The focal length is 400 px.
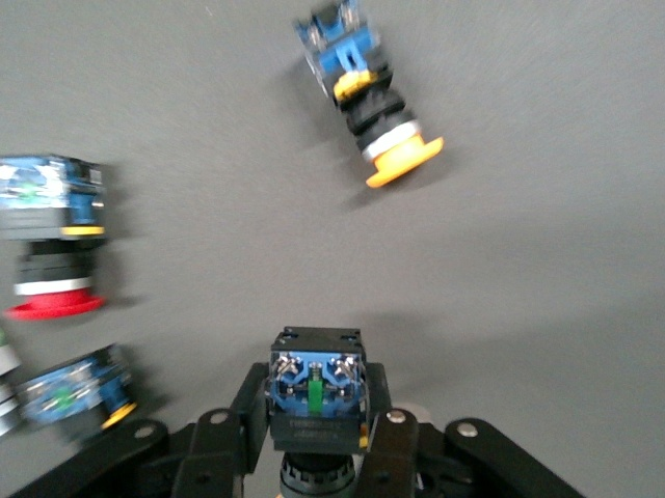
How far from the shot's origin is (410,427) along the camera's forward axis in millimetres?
112

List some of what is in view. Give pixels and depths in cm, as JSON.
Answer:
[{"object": "yellow-capped black-blue button", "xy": [315, 389], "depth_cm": 13.5}]

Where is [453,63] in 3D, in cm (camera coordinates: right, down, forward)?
(5.8, -9.1, 19.5)

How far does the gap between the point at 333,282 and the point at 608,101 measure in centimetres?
16.2

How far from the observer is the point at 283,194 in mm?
206

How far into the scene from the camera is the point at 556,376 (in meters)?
0.211

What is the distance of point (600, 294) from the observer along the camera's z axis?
205 millimetres

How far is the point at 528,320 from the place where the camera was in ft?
0.684

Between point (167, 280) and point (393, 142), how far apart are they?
0.448ft

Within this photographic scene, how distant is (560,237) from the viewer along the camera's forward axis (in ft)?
0.665

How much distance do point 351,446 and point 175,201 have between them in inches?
5.79

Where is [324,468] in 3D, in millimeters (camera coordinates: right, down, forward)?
(-4, 77, 141)

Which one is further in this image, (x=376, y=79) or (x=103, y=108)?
(x=103, y=108)

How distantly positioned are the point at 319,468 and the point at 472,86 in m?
0.182

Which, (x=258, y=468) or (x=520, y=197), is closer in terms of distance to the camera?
(x=520, y=197)

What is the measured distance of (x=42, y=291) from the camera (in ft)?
0.617

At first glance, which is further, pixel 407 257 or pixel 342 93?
pixel 407 257

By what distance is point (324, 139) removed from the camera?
201 millimetres
